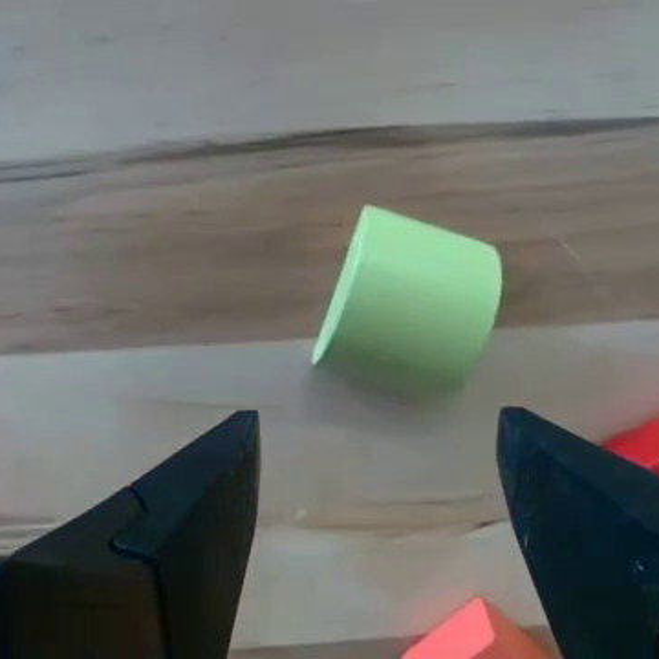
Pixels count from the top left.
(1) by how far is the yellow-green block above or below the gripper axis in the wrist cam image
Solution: 1.4cm up
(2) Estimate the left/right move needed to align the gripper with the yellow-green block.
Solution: 0.5cm right
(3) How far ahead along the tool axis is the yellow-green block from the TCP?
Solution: about 1.5cm
